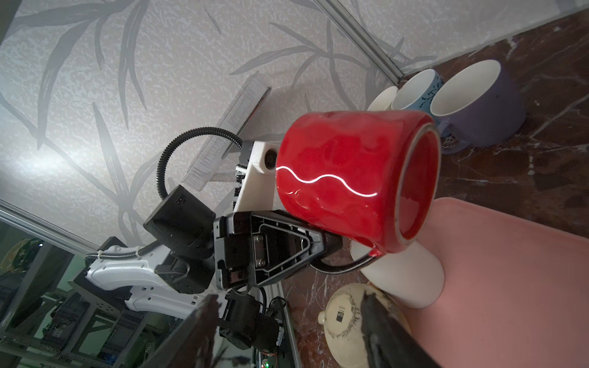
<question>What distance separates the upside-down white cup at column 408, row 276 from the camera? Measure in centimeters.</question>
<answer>25.4 centimetres.</answer>
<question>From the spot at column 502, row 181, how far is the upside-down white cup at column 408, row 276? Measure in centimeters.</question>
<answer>17.8 centimetres.</answer>
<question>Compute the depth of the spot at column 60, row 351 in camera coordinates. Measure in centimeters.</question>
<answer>186.4 centimetres.</answer>
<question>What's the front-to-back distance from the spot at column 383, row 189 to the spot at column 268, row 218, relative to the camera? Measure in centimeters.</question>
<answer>9.0 centimetres.</answer>
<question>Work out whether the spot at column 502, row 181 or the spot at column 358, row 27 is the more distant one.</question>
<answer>The spot at column 358, row 27.</answer>
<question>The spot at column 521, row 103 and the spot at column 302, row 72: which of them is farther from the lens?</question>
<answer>The spot at column 302, row 72.</answer>
